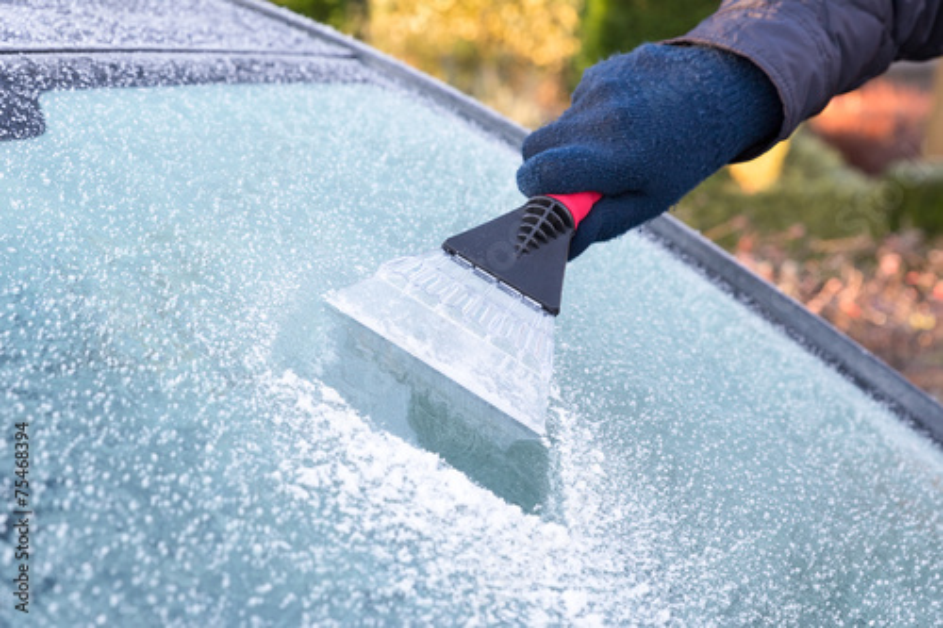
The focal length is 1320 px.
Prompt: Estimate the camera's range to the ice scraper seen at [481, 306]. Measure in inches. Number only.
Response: 21.2

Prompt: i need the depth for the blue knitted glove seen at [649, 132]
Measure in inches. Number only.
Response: 23.3

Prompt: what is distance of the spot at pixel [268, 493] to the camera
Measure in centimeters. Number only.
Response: 44.0

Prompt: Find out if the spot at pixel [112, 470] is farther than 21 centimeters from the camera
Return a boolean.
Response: True

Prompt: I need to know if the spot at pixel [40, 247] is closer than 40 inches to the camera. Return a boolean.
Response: True

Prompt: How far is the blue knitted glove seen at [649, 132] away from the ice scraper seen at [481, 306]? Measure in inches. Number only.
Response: 4.7

